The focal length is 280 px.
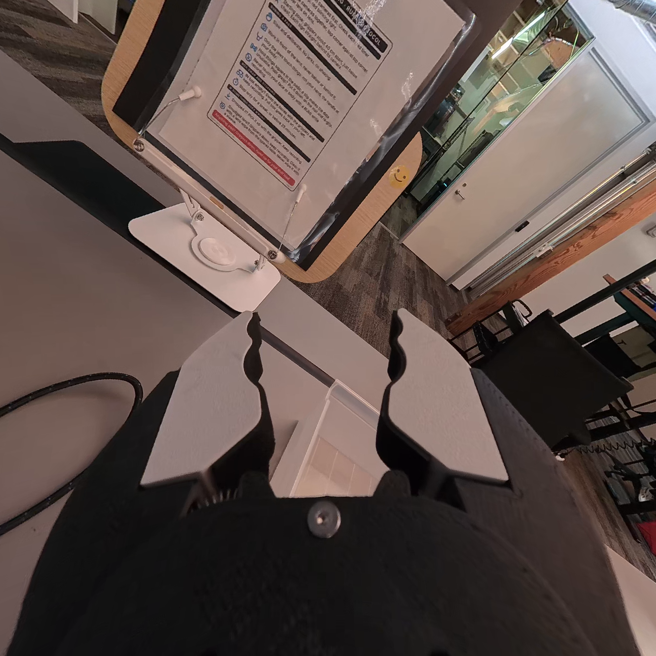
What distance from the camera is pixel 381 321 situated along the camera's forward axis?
7.345ft

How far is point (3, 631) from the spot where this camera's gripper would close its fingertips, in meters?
0.295

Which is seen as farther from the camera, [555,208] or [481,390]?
[555,208]

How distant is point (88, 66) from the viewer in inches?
74.25

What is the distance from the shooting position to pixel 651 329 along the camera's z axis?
165.1cm

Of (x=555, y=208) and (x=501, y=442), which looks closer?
(x=501, y=442)

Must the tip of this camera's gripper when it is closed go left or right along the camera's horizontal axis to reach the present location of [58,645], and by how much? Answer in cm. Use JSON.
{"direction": "left", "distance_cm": 3.8}

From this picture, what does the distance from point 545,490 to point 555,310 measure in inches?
216.59

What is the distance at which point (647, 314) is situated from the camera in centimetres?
161.1

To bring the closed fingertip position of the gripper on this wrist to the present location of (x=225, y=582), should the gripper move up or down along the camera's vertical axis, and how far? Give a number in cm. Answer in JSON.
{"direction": "down", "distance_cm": 4.7}

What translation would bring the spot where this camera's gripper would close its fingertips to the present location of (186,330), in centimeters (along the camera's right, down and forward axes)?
(-19.3, 1.0, 23.2)

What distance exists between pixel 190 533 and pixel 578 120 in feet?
14.183

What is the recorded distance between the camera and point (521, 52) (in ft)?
9.967

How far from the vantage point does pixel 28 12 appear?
6.057 ft

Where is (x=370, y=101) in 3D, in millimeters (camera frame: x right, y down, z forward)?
(48, -251, 305)

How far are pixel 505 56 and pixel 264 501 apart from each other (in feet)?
17.632

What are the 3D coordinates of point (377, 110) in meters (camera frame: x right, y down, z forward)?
(0.055, -0.244, 0.308)

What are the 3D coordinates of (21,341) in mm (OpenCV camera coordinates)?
(-297, 13, 266)

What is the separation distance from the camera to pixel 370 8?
277 mm

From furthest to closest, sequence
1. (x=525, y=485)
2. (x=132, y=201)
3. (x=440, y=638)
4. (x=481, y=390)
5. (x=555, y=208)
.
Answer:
(x=555, y=208), (x=132, y=201), (x=481, y=390), (x=525, y=485), (x=440, y=638)

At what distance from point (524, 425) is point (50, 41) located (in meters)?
3.174

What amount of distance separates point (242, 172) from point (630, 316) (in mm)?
2504

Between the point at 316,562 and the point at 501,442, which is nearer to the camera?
the point at 316,562

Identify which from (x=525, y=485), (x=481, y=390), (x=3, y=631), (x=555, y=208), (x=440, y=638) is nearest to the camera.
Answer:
(x=440, y=638)

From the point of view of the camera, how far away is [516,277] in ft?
8.361

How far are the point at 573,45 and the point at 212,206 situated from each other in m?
4.136

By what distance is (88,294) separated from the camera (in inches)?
12.92
